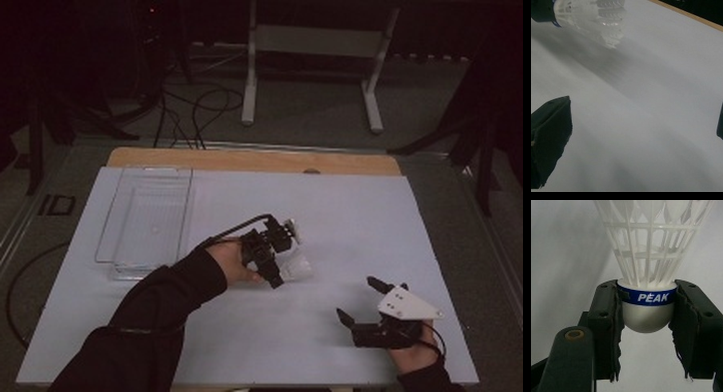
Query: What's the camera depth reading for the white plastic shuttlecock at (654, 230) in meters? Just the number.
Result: 0.067
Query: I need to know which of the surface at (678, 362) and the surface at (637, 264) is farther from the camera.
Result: surface at (678, 362)
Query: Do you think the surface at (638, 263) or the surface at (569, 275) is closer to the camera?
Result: surface at (638, 263)
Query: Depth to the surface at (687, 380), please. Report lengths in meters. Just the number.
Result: 0.181
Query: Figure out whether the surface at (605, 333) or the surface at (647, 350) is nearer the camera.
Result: surface at (605, 333)
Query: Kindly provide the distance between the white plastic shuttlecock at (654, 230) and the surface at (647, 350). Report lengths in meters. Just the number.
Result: 0.123
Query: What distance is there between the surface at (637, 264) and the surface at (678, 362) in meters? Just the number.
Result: 0.127
